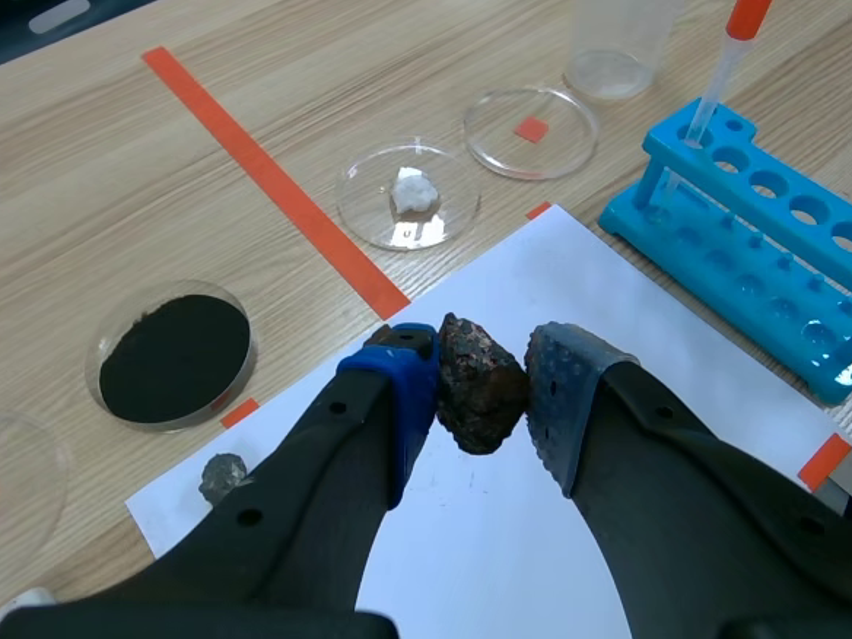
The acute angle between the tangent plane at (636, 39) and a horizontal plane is 88 degrees.
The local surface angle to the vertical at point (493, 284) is 90 degrees.
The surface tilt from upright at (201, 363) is 88 degrees.
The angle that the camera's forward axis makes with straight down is 33 degrees.
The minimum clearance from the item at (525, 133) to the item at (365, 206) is 1.3cm.
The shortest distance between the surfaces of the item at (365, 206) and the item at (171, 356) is 8.2cm.
